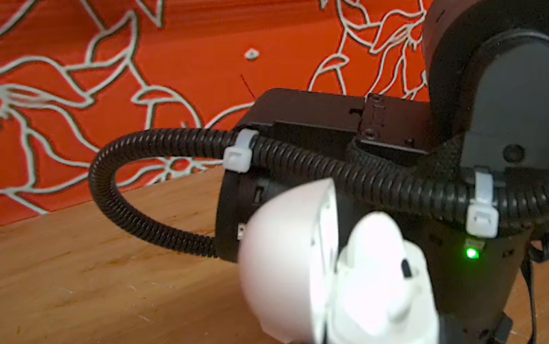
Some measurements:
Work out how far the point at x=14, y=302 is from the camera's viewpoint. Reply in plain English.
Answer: The range from the camera to the point at x=14, y=302 is 50.4 cm.
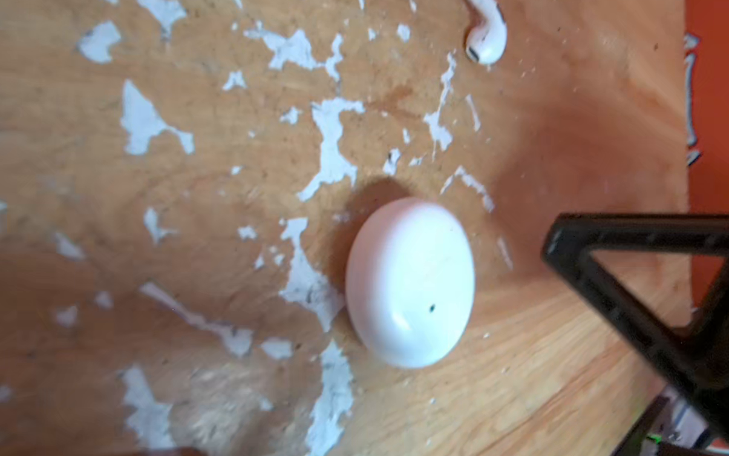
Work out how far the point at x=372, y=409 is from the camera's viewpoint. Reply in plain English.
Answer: The range from the camera to the point at x=372, y=409 is 13.0 cm.
